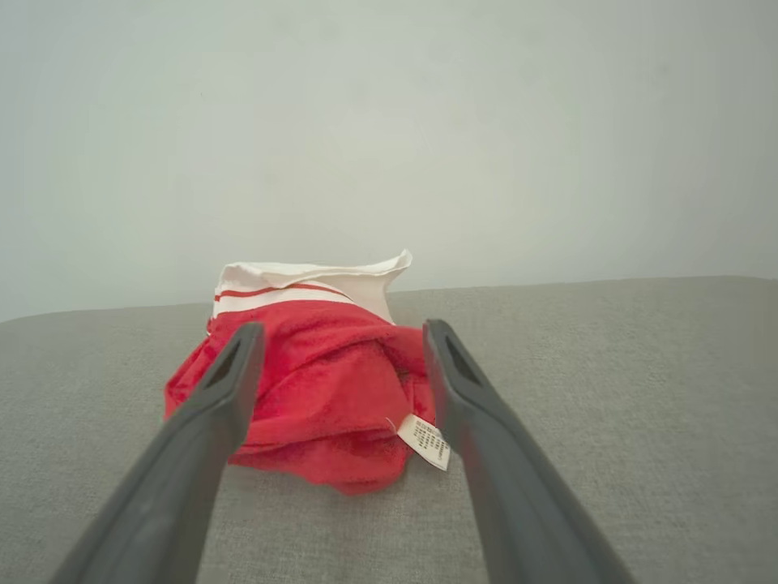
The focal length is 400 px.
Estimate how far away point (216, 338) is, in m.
0.223
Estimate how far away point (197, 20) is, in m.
0.520
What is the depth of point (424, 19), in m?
0.480
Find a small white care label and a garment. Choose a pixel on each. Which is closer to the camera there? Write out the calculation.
Small white care label: pixel (416, 432), depth ~ 22.3 cm
Garment: pixel (344, 386), depth ~ 19.8 cm
Comparison: 19.8 < 22.3
Closer: garment
